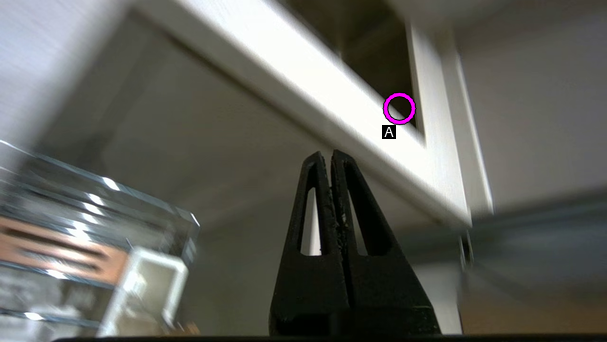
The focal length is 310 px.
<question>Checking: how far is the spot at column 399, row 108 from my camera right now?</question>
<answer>Around 701 mm.</answer>
